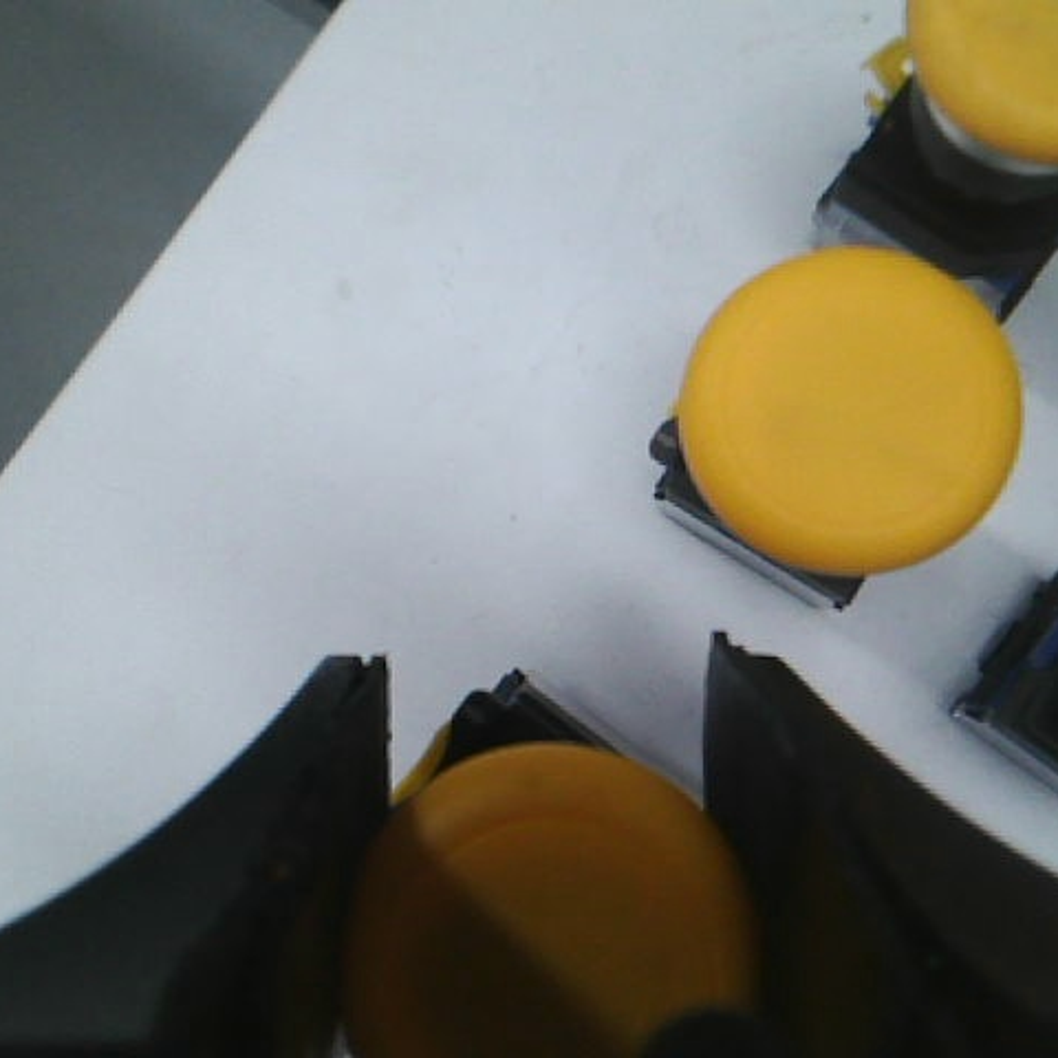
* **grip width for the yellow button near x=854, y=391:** 3.8 cm
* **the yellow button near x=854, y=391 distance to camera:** 12.3 cm
